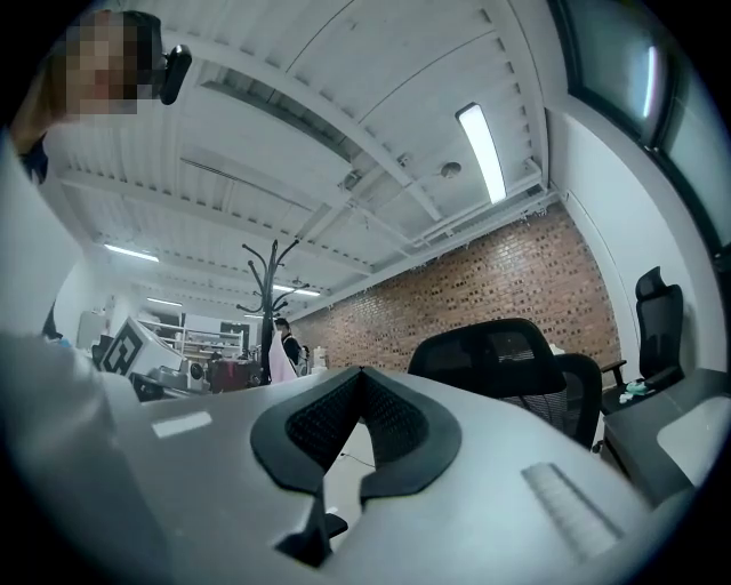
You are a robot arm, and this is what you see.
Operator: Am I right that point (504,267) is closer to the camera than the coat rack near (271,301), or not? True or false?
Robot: False.
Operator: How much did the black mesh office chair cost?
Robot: I can't tell the chair's price from the photo.
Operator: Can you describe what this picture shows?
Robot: It is a fisheye view of an office or workshop with a dark two-fingered gripper in front, black chairs, a coat stand, a brick wall and a white ceiling with lights.
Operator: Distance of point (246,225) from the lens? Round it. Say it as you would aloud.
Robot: Two hundred four centimetres.
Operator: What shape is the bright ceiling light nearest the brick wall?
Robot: It is a long, narrow rectangle.
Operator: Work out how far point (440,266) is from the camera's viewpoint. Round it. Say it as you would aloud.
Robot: Two hundred sixty-one centimetres.
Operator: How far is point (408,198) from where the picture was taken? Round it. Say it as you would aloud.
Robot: Two hundred five centimetres.
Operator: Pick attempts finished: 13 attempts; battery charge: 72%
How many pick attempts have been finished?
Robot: 13 attempts
